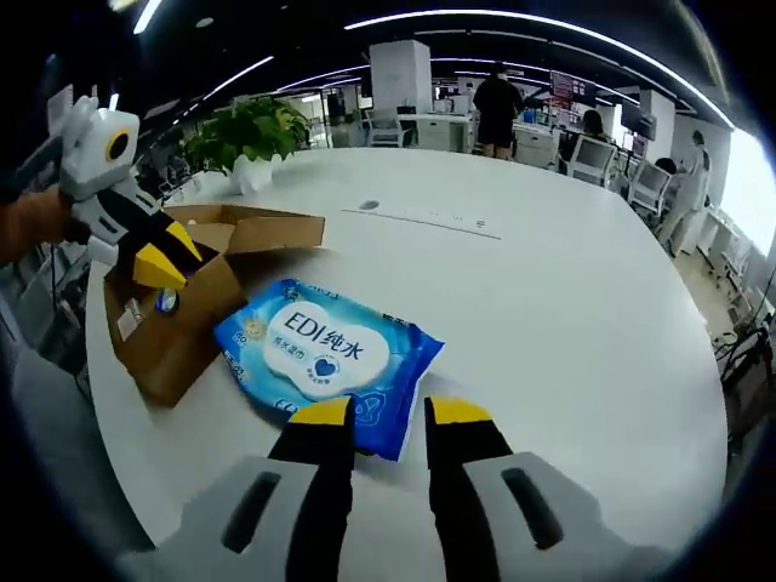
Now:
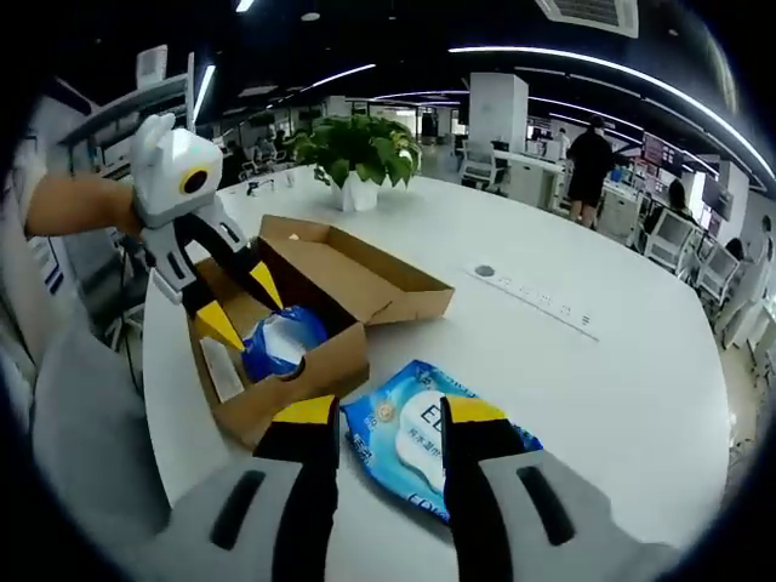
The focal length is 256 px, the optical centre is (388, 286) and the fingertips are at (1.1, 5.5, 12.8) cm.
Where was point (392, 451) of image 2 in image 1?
[261, 363]
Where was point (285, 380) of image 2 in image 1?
[168, 314]
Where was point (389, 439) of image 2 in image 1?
[258, 352]
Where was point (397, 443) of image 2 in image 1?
[264, 354]
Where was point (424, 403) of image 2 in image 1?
[289, 313]
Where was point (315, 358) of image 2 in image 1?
[187, 290]
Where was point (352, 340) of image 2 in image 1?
[218, 273]
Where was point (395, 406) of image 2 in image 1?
[265, 323]
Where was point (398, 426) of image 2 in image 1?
[266, 339]
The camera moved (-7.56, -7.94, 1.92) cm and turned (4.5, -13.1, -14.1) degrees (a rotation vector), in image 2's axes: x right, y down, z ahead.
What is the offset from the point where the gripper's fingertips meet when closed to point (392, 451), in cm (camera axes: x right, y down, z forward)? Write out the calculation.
In image 1: (261, 363)
Lens distortion: too large to triangulate
Depth ≈ 17.7 cm
Right of the camera ≈ 0.3 cm
Down from the camera ≈ 13.4 cm
From the fingertips = (right, down, depth) − fingertips = (0.3, 13.4, 17.7) − (1.1, 5.5, 12.8) = (-0.8, 7.9, 4.9) cm
Is that point where the fingertips would close? no
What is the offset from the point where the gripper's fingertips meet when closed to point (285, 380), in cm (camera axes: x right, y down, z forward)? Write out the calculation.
In image 1: (168, 314)
Lens distortion: too large to triangulate
Depth ≈ 18.6 cm
Right of the camera ≈ -8.4 cm
Down from the camera ≈ 7.6 cm
From the fingertips = (right, down, depth) − fingertips = (-8.4, 7.6, 18.6) − (1.1, 5.5, 12.8) = (-9.5, 2.1, 5.8) cm
Is that point where the fingertips would close? no
